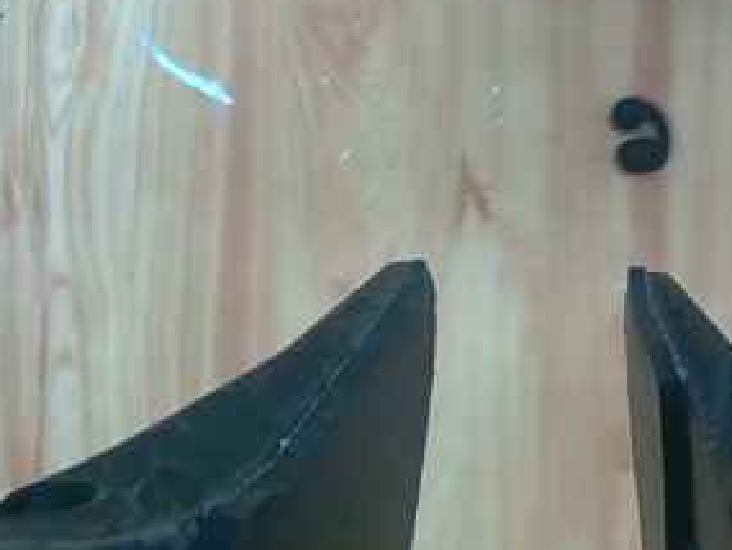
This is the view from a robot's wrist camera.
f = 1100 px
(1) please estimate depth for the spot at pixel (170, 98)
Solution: 0.359 metres
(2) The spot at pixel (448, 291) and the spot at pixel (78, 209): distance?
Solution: 0.120 metres
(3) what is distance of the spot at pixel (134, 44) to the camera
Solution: 0.356 metres
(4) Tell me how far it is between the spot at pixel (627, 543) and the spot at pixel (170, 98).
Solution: 0.222 metres
